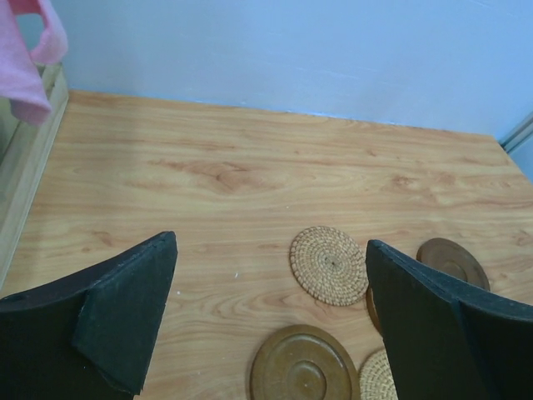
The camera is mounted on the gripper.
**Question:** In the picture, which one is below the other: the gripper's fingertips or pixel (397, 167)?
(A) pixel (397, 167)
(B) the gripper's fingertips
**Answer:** (B)

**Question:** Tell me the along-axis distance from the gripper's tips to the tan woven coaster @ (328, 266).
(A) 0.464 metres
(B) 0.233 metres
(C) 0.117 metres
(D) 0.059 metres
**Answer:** (C)

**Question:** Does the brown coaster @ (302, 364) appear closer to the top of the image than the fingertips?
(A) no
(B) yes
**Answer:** (A)

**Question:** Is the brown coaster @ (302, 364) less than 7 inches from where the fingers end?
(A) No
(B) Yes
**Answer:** (A)

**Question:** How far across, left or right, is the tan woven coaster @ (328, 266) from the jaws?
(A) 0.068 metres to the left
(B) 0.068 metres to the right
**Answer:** (B)

